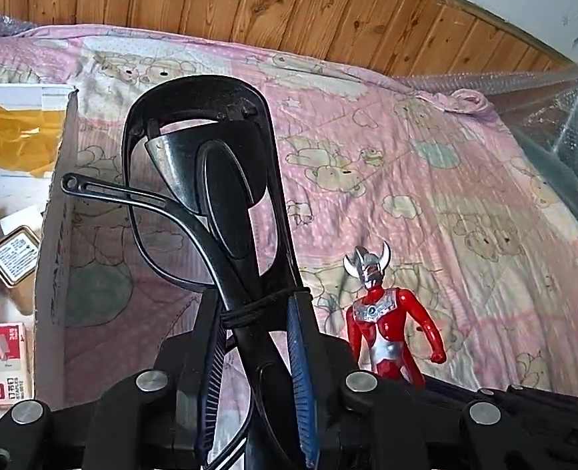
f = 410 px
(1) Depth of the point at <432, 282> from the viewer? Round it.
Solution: approx. 48cm
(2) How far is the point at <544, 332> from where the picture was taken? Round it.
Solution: approx. 49cm
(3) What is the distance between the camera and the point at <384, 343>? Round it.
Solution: approx. 17cm
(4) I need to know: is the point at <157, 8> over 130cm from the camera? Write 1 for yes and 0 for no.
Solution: 0
